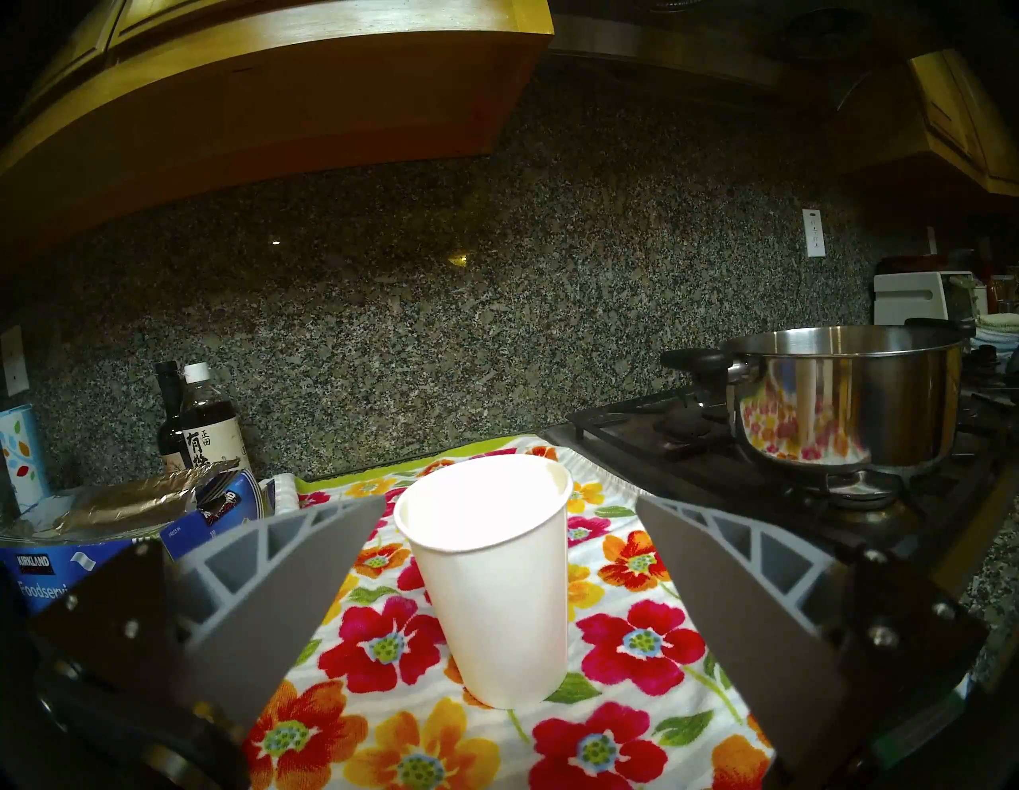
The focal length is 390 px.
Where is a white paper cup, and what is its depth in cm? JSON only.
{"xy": [483, 522], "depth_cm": 20.9}
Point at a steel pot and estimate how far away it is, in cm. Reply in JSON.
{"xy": [847, 409], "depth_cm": 22.5}
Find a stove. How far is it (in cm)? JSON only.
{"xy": [666, 442], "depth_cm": 45.0}
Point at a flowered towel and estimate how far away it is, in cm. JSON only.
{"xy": [373, 708], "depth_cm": 17.9}
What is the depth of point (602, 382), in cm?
69.3
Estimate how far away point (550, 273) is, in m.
0.637
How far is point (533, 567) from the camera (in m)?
0.153
